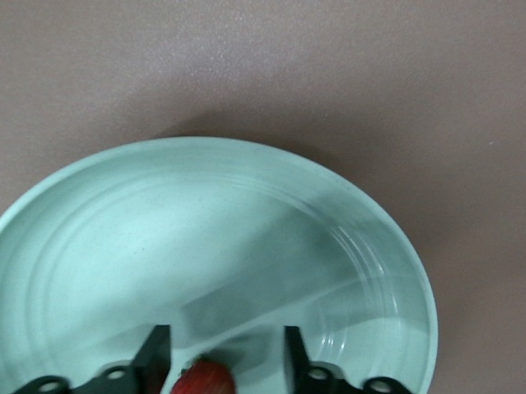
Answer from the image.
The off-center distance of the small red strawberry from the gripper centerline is 1 cm left.
